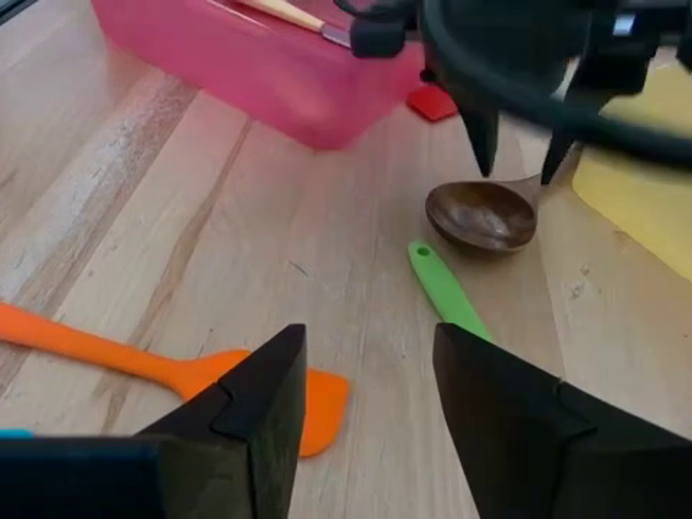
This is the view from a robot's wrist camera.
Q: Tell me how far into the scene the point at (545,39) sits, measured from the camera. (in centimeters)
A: Approx. 16.2 centimetres
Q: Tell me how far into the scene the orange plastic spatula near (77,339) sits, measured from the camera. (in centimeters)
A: Approx. 19.1 centimetres
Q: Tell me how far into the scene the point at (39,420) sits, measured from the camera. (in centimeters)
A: Approx. 17.3 centimetres
